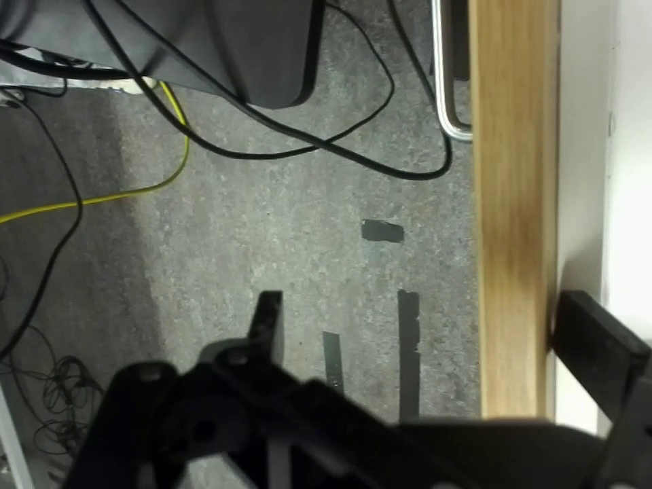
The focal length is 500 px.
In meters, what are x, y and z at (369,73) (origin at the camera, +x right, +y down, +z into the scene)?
(0.088, -0.353, 1.028)

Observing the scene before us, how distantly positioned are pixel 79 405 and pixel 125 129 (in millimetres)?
1224

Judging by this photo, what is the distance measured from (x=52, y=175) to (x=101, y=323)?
1.744 feet

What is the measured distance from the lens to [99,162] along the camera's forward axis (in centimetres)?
149.4

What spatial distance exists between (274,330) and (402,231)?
0.98 meters

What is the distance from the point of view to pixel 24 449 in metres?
2.38

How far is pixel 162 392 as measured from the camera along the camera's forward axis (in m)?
0.10

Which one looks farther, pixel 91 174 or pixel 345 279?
pixel 91 174

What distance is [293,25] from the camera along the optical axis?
259mm

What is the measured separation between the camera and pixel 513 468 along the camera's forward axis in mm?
85

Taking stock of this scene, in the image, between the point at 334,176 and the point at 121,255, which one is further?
the point at 121,255

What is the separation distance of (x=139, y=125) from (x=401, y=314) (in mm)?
870

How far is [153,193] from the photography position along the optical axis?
1428 mm

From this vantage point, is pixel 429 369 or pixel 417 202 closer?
pixel 417 202

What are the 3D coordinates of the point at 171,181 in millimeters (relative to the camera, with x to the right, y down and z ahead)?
(-430, -175, 1380)

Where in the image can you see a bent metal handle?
(442,75)

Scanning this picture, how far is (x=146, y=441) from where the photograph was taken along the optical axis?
0.290 feet

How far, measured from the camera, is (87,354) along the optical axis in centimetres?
184.4
